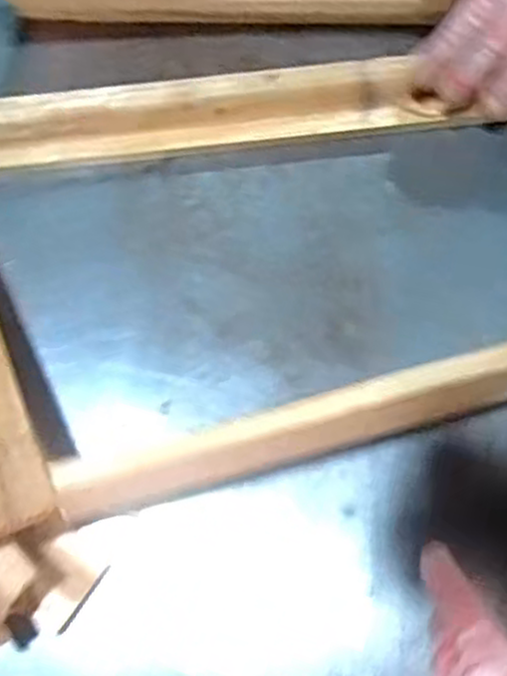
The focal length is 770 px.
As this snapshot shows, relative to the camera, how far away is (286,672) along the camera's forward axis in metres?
0.515

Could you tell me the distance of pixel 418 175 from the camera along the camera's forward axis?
0.605m

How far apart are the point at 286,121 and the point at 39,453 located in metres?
0.320

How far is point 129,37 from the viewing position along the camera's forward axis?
633 millimetres

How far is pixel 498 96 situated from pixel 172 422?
1.092ft

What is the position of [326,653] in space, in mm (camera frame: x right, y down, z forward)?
(49, 215, 519)

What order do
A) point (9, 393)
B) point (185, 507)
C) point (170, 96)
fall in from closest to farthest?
point (9, 393)
point (185, 507)
point (170, 96)

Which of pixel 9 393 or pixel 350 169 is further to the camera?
pixel 350 169

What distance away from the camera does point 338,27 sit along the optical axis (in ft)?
2.091

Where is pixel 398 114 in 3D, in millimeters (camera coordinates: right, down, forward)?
(111, -172, 605)

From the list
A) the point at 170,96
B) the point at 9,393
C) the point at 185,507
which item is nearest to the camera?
the point at 9,393

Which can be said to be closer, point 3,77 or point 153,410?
point 153,410

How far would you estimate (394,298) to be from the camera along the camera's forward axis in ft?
1.925

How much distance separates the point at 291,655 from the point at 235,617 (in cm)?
4.5

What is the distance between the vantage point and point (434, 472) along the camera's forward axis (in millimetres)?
536

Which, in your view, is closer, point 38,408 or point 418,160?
point 38,408

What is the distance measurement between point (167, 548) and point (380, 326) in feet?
0.742

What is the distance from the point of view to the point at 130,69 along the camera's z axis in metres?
0.618

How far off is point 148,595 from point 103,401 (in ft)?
0.463

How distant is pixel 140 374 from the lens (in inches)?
22.15

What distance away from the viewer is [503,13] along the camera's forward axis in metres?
0.539

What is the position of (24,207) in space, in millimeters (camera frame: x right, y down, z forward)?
(-179, -101, 594)
